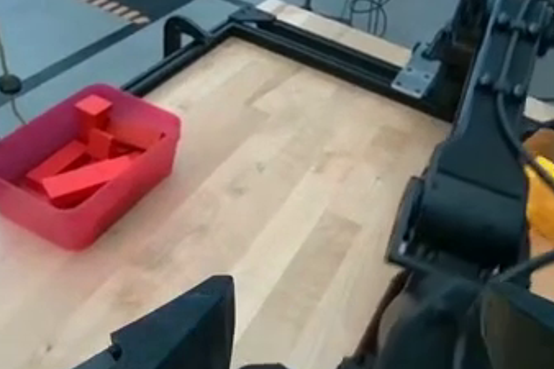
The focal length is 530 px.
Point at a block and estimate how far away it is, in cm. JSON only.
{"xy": [71, 154], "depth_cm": 59.7}
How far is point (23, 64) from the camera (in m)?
2.30
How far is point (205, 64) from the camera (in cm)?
81.2
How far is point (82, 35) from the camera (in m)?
2.56
